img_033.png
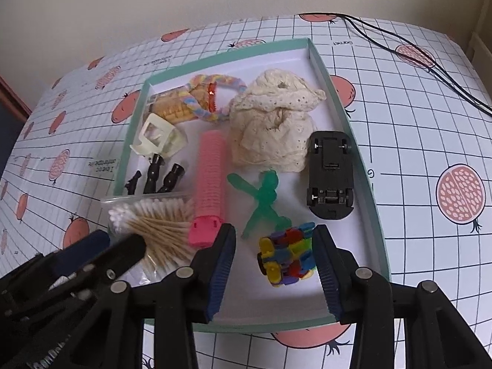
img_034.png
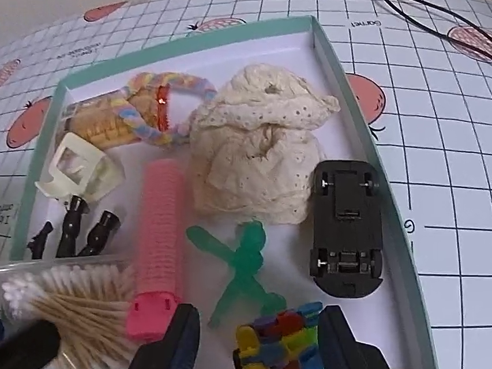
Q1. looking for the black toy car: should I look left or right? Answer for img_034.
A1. Right.

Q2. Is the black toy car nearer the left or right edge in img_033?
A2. Right.

